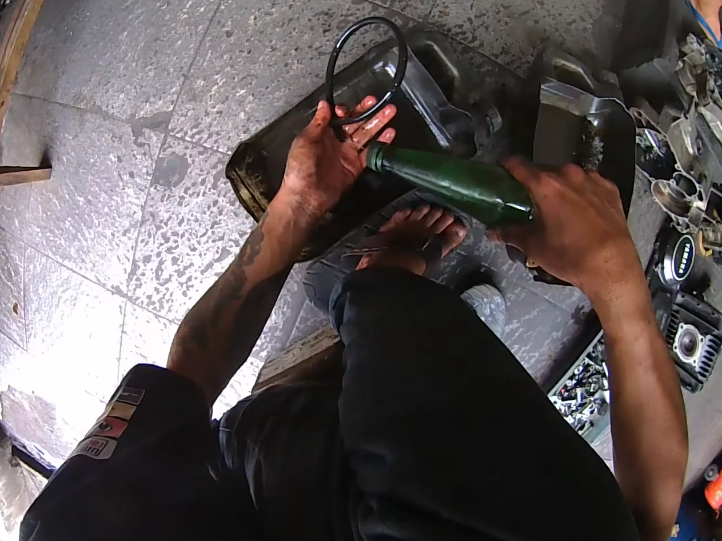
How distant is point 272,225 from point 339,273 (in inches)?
6.46

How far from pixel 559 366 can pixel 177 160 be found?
76.8 centimetres

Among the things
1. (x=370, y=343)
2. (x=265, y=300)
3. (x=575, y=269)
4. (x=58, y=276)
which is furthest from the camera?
(x=58, y=276)

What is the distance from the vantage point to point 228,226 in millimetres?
495

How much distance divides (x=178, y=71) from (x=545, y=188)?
50.8cm

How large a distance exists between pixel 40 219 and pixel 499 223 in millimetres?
748

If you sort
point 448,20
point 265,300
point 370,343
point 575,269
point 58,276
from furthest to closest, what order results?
1. point 58,276
2. point 448,20
3. point 265,300
4. point 370,343
5. point 575,269

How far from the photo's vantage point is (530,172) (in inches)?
9.27

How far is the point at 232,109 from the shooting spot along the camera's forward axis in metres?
0.44

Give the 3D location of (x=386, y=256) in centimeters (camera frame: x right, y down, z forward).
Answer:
(3.3, -1.8, 44.5)

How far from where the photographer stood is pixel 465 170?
279 millimetres

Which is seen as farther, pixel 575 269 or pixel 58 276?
pixel 58 276

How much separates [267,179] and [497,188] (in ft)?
1.06

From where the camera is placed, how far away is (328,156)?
0.37 meters

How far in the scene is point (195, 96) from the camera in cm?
43.4

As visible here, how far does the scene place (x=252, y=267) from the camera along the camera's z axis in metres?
0.34

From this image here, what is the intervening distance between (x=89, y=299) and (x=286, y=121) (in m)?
0.49

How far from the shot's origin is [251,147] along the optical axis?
0.45 metres

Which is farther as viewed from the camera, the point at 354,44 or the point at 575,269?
the point at 354,44

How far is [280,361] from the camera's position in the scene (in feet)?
1.70

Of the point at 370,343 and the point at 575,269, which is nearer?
the point at 575,269

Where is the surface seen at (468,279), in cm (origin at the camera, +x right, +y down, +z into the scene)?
(17.2, 1.3, 54.2)

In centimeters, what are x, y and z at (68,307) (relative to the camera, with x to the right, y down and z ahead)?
(-57.5, 7.3, 51.7)
